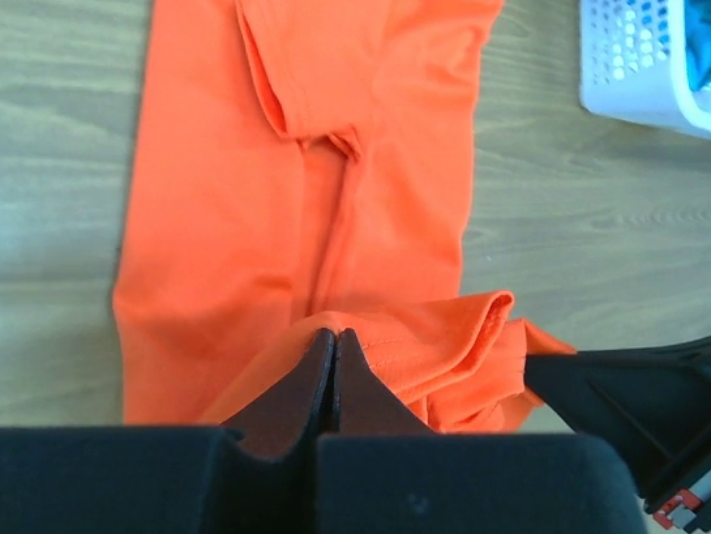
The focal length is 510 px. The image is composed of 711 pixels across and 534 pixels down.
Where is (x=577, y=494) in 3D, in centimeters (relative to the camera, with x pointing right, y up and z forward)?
(1.3, -1.4, 3.0)

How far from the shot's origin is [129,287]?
0.256 metres

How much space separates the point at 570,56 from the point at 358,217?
0.974 feet

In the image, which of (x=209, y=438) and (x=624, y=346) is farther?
(x=624, y=346)

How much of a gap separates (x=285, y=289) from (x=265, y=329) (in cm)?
2.6

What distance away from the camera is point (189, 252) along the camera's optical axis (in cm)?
27.3

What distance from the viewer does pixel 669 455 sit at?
0.218 m

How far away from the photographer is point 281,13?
29.3cm

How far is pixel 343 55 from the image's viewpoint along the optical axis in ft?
1.017

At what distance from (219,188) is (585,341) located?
36.3cm

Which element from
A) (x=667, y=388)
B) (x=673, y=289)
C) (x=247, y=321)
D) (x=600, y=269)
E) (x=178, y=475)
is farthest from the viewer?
(x=673, y=289)

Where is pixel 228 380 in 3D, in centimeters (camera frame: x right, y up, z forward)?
(-6.9, -6.2, 27.8)

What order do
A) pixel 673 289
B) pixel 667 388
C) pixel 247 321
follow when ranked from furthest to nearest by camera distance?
pixel 673 289, pixel 247 321, pixel 667 388

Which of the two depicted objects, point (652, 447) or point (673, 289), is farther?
point (673, 289)

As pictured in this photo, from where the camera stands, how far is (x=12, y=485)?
31 millimetres

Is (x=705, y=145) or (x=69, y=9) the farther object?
(x=705, y=145)

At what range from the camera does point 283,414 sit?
84mm

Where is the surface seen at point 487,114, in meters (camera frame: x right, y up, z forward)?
(0.104, 0.120, 0.403)

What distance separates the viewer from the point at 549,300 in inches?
17.47

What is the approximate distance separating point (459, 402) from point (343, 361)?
0.117 meters

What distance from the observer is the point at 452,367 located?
6.51 inches

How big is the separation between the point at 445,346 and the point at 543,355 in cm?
10.6

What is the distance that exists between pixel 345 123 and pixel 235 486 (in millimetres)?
266
